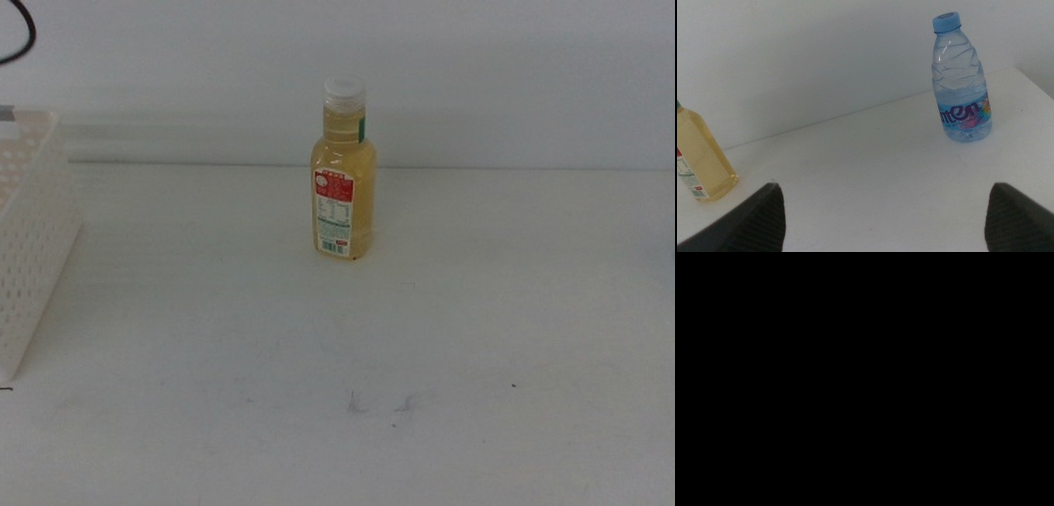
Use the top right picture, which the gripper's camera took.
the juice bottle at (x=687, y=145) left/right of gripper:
left
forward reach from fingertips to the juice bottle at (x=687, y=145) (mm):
334
